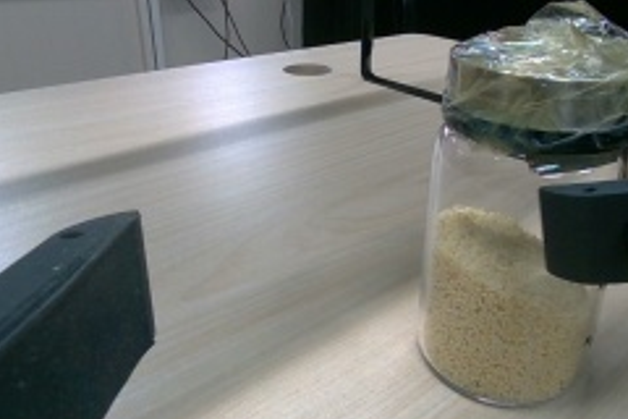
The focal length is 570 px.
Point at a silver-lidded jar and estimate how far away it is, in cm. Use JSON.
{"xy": [545, 92], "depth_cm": 14.1}
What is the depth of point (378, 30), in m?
1.601
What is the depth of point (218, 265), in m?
0.250
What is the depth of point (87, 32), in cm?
151.3
